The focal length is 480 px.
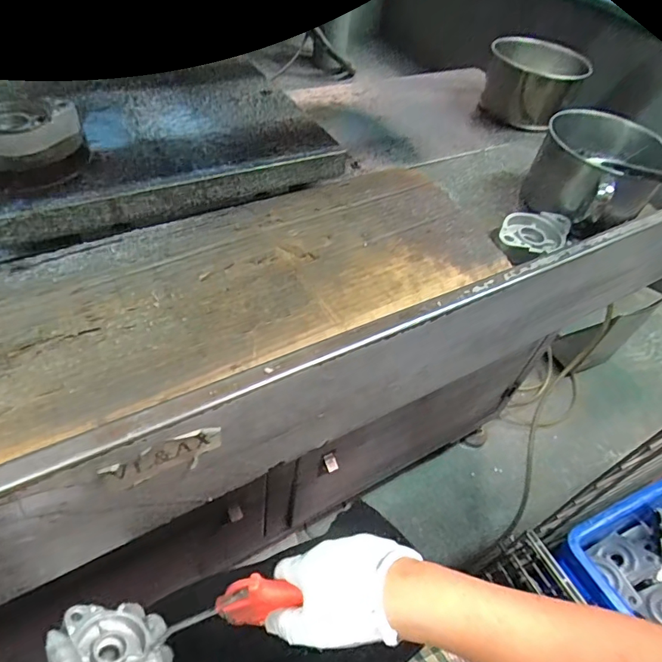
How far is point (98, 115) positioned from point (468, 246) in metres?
0.397

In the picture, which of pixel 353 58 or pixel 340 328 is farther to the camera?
pixel 353 58

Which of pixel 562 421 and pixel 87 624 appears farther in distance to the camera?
pixel 562 421

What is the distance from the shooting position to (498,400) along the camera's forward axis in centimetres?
108.5

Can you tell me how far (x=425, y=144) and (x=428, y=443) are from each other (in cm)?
65.2

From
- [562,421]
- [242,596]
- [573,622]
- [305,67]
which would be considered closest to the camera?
[573,622]

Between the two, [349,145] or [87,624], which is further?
[349,145]

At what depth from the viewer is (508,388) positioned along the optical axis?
106.2cm

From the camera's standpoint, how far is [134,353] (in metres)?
0.346

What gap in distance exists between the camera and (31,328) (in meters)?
0.348

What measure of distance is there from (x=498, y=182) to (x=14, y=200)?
50.9cm

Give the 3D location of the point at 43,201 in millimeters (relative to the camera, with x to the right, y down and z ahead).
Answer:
(-235, -105, 388)

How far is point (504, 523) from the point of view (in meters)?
1.154

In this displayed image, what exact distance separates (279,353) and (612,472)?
435 mm

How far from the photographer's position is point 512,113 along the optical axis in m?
0.705

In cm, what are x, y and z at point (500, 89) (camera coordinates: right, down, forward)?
(25.1, -35.7, 70.4)

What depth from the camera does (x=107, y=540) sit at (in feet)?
1.200

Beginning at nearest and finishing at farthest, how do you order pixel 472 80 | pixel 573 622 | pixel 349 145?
pixel 573 622
pixel 349 145
pixel 472 80

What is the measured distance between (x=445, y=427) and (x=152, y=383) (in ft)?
2.588

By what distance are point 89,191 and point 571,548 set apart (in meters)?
0.732

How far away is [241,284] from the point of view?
401 mm

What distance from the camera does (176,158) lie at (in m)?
0.453

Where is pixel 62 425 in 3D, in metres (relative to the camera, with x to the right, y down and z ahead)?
(-0.171, 0.060, 0.304)
